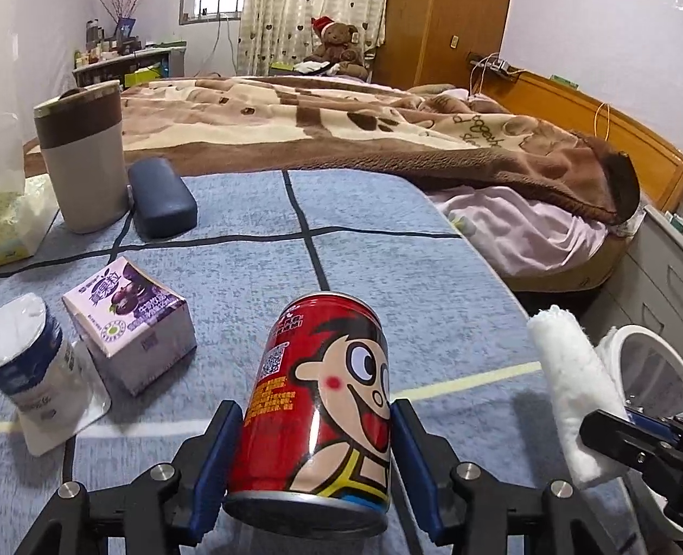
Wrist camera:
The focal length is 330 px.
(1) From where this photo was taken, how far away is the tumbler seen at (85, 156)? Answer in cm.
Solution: 20.9 centimetres
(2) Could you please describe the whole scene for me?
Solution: A gripper holds a red can with a cartoon face above a table with a blue surface marked by dark lines. A small purple and white carton, a white and blue cup, a tumbler and a dark case are also on the table. Behind it is a bed with a brown and cream blanket, and a teddy bear sits near the curtains.
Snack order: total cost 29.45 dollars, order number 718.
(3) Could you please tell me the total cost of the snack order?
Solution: 29.45 dollars
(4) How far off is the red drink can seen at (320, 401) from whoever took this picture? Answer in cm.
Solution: 9.0 centimetres
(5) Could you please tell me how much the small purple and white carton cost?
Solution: I can't tell from the photo.
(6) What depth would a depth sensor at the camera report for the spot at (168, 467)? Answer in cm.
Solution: 6.7 centimetres
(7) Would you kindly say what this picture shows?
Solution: It shows a bedroom seen from behind a black and blue gripper, with a table of drinks and small items in front of a bed.
